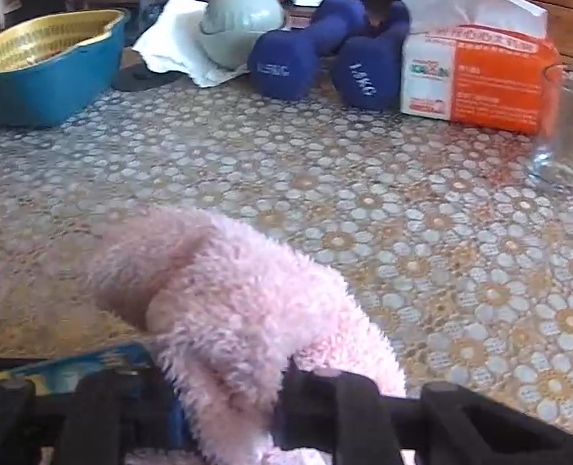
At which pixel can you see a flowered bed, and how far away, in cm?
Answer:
This photo doesn't show any flowered bed.
